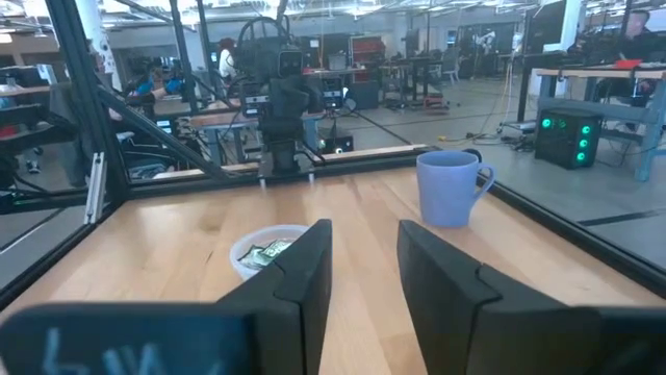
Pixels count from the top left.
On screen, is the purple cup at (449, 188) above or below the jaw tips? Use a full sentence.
In the shot, the purple cup at (449, 188) is above the jaw tips.
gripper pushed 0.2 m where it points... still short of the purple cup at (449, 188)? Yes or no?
Yes
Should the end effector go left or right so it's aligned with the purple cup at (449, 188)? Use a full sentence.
With respect to the fingers, the purple cup at (449, 188) is located on the right.
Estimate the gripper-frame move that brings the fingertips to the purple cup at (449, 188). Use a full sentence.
In the gripper's own frame, the offset from the fingertips to the purple cup at (449, 188) is 0.153 m right, 0.114 m down and 0.354 m forward.
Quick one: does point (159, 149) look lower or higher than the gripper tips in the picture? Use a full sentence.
In the picture, point (159, 149) appears higher than the gripper tips.
